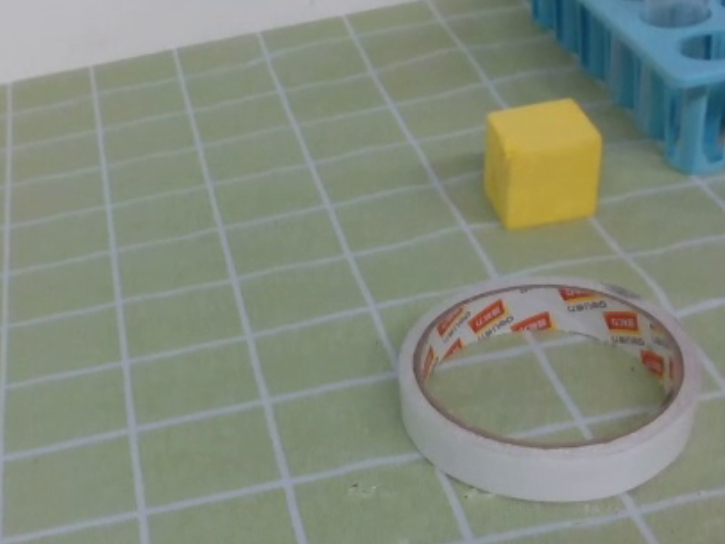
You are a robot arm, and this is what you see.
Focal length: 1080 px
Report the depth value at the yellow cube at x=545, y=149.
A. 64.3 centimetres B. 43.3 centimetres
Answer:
B
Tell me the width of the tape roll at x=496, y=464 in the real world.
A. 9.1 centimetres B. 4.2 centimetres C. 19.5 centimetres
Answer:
A
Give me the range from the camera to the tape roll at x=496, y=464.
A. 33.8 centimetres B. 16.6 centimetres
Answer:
A
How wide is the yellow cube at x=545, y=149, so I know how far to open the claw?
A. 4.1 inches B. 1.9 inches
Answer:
B
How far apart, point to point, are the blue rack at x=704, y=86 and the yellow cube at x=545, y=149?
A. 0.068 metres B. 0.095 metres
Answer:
A
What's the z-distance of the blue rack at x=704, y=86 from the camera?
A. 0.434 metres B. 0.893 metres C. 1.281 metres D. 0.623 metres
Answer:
A
